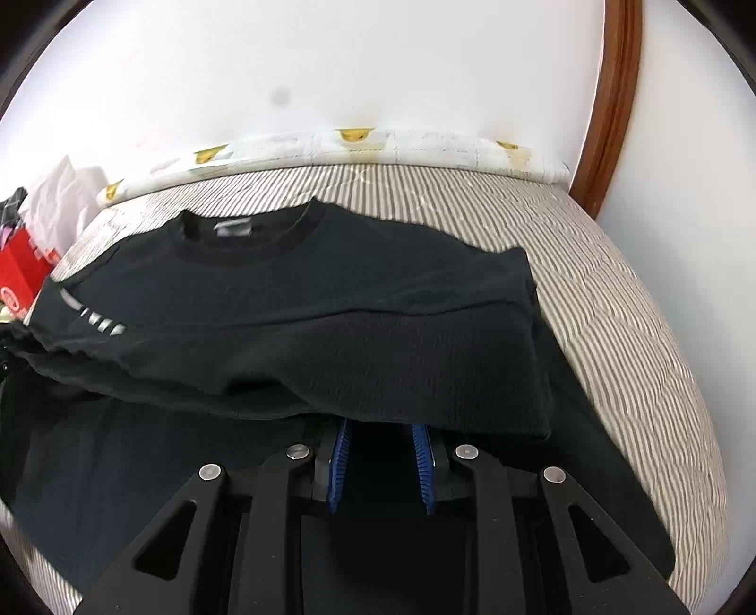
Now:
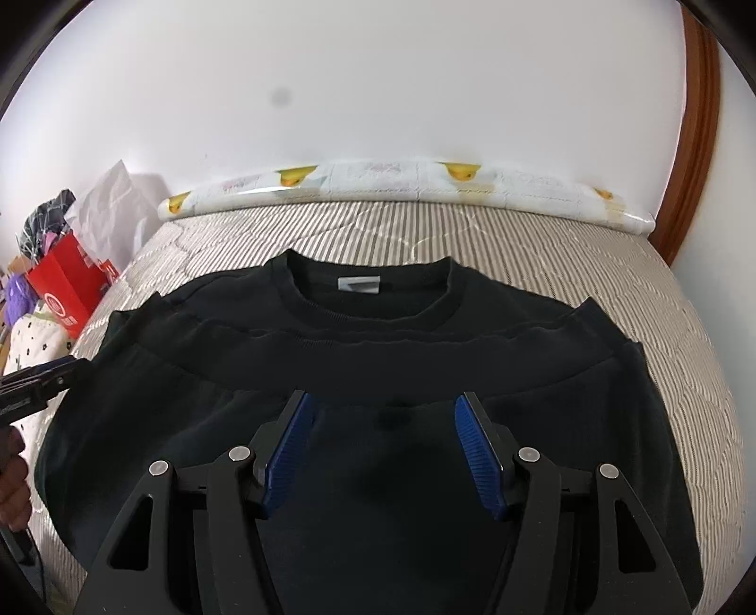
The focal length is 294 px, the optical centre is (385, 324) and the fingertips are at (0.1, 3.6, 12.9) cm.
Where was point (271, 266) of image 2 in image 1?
[171, 225]
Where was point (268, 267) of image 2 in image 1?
[167, 225]
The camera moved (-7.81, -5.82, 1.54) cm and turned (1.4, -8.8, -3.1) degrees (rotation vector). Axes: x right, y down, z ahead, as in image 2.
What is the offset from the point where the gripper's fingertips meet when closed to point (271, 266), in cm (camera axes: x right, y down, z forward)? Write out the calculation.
Same point in image 1: (171, 225)
Lens distortion: too large to triangulate
Estimated depth ≈ 26.4 cm
Right of the camera ≈ -11.0 cm
Down from the camera ≈ -5.6 cm
From the fingertips = (right, down, depth) - fingertips = (-11.0, -5.6, 26.4) - (0.1, 3.6, 12.9) = (-11.1, -9.2, 13.5) cm
Is that point where the fingertips would close? no
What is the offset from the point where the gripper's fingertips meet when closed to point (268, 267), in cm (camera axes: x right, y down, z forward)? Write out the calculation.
Same point in image 1: (167, 225)
Lens distortion: too large to triangulate
Estimated depth ≈ 26.3 cm
Right of the camera ≈ -11.3 cm
Down from the camera ≈ -5.5 cm
From the fingertips = (right, down, depth) - fingertips = (-11.3, -5.5, 26.3) - (0.1, 3.6, 12.9) = (-11.4, -9.1, 13.4) cm
Is that point where the fingertips would close? no
